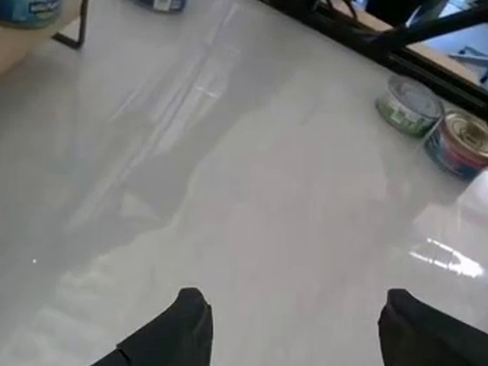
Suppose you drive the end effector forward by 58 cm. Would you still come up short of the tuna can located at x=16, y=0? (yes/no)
no
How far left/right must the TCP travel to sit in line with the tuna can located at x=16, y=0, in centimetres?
19.1 cm left
